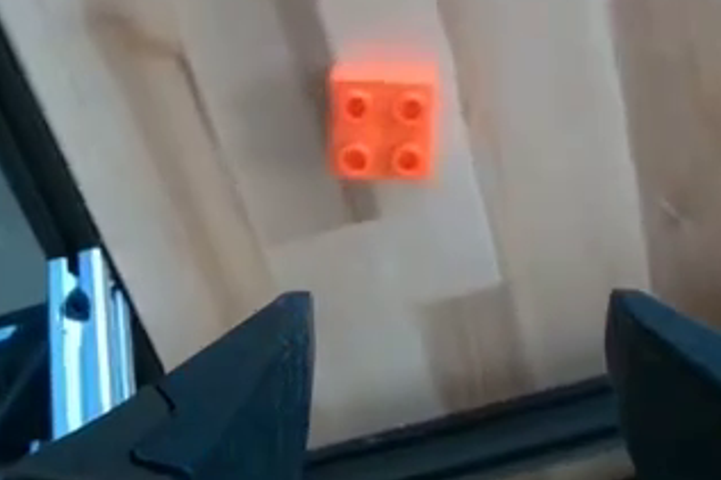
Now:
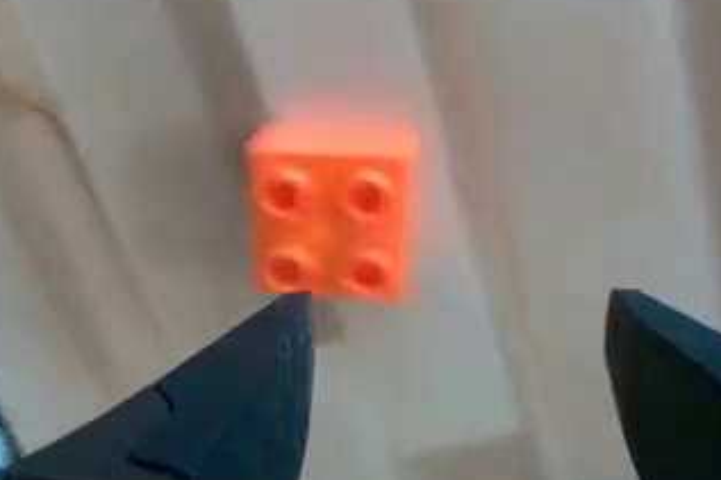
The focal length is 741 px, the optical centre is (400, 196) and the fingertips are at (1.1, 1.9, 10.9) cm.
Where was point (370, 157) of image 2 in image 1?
[410, 82]
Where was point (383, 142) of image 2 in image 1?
[418, 73]
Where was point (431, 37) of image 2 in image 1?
[447, 3]
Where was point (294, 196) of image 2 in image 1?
[363, 108]
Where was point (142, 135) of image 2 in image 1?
[245, 72]
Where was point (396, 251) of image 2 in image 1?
[427, 145]
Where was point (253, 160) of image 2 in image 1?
[332, 85]
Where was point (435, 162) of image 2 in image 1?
[449, 88]
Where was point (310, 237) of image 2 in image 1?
[372, 136]
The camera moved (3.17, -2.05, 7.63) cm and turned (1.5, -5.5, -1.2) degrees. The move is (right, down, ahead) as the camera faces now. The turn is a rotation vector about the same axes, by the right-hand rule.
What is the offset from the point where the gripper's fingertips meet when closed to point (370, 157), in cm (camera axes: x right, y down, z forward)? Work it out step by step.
Match in image 1: (410, 82)
Lens distortion: small
Corrected for the turn = (410, 82) rotated by (-1.5, 5.5, 1.2) degrees = (483, 102)
Disparity in x = 483 - 370 = 113 px
Pixels from centre = 483 - 400 = 83 px
Depth = (focal length * move right - pixels from centre * move ahead) / disparity = (741 * 3.17 - 83 * 7.63) / 113 = (2348.97 - 633.29) / 113 = 1715.68 / 113 = 15.2 cm
Right of the camera = (x - centre x) * depth / focal length = (370 - 400) * 15.2 / 741 = -0.6 cm
Down from the camera = (y - centre y) * depth / focal length = (157 - 196) * 15.2 / 741 = -0.8 cm
From the fingertips = (right, down, depth) - fingertips = (-0.6, -0.8, 15.2) - (1.1, 1.9, 10.9) = (-1.7, -2.7, 4.3) cm
Between the fingers? no
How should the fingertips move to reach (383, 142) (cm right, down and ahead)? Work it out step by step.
Match in image 1: (418, 73)
Lens distortion: small
Corrected for the turn = (418, 73) rotated by (-1.5, 5.5, 1.2) degrees = (492, 93)
Disparity in x = 492 - 383 = 109 px
Pixels from centre = 492 - 400 = 92 px
Depth = (focal length * move right - pixels from centre * move ahead) / disparity = (741 * 3.17 - 92 * 7.63) / 109 = (2348.97 - 701.96) / 109 = 1647.01 / 109 = 15.1 cm
Right of the camera = (x - centre x) * depth / focal length = (383 - 400) * 15.1 / 741 = -0.3 cm
Down from the camera = (y - centre y) * depth / focal length = (142 - 196) * 15.1 / 741 = -1.1 cm
From the fingertips = (right, down, depth) - fingertips = (-0.3, -1.1, 15.1) - (1.1, 1.9, 10.9) = (-1.4, -3.0, 4.2) cm
Between the fingers? no
